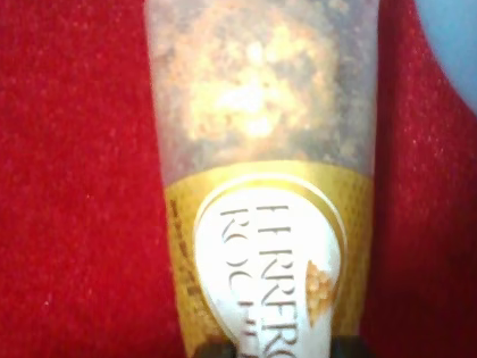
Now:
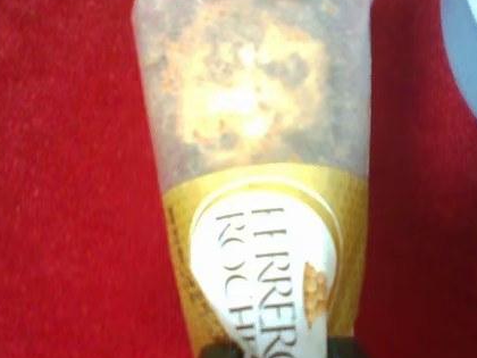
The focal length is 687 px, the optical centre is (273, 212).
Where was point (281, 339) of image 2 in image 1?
moved
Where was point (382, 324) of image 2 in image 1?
hidden
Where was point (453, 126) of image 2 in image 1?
[422, 89]
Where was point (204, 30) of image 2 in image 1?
moved
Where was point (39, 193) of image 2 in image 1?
out of view
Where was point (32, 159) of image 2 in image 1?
out of view
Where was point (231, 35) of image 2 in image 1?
moved
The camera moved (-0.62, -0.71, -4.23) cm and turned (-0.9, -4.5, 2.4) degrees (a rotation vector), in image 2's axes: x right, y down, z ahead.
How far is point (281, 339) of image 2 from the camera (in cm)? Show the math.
Same point in image 1: it moved, so can't triangulate
Depth by eye ≈ 10.4 cm
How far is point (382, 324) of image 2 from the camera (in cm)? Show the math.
Same point in image 1: hidden, so can't triangulate
Depth by eye ≈ 18.3 cm
